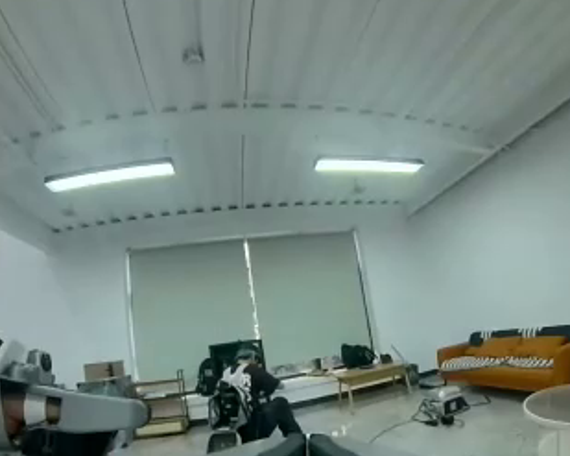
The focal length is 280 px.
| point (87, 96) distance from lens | 1.94 m |
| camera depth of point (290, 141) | 2.92 m |
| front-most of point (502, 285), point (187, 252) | Point (502, 285) |
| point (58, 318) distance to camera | 3.35 m |
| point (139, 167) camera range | 2.32 m |
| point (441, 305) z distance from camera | 3.79 m |
